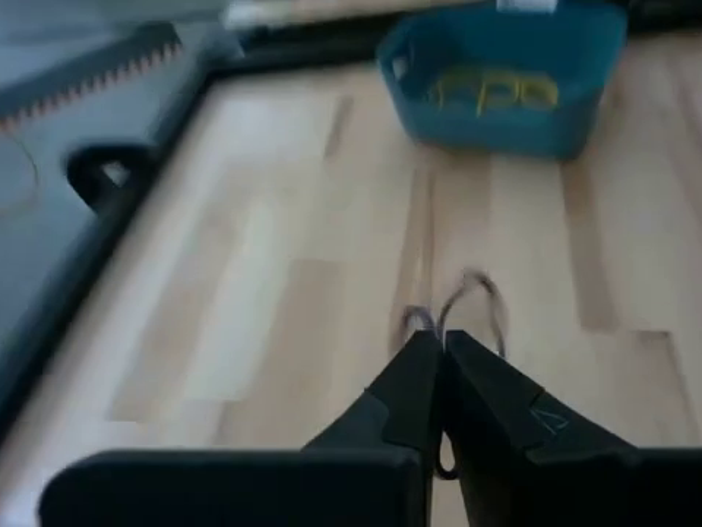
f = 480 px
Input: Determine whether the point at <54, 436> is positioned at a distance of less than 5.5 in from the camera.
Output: nope
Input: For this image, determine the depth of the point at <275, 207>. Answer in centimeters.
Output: Its depth is about 35.4 cm.
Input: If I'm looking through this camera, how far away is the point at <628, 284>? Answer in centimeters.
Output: I'd estimate 24.4 cm.
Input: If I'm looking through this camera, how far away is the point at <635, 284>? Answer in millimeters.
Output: The camera is 243 mm from the point at <635, 284>.
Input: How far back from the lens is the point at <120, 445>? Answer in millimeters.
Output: I'd say 267 mm.
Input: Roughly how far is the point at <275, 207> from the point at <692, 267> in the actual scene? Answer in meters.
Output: About 0.269 m apart.
